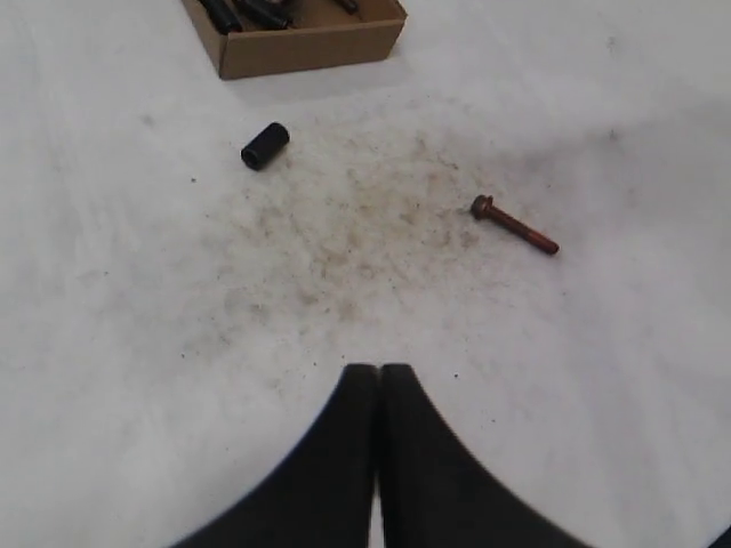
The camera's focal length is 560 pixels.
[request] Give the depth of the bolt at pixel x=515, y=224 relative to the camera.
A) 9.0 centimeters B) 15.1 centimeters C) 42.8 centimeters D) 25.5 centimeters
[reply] C
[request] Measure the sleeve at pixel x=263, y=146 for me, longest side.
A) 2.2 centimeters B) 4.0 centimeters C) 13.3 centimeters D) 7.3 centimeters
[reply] B
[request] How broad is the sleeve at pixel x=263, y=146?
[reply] 1.8 centimeters
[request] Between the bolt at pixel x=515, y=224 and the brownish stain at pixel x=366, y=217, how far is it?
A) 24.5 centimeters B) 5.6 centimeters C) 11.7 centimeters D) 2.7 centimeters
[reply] C
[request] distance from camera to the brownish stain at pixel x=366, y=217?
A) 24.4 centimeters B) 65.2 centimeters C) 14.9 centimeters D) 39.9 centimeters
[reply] D
